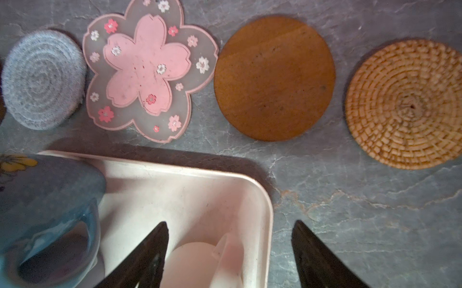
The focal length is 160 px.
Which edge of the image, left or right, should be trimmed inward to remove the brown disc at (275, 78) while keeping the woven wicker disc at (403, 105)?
left
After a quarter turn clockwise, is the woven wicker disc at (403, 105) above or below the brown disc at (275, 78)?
below
